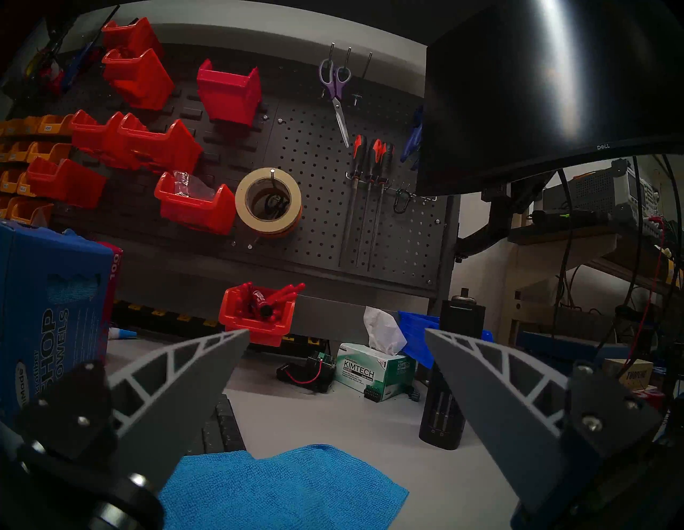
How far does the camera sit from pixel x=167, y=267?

20.7 in

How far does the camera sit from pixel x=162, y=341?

20.7 in

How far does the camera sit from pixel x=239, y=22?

27.2 in

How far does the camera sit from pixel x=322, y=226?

23.0 in

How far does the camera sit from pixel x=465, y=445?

12.7 in

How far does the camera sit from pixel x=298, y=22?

28.5 in

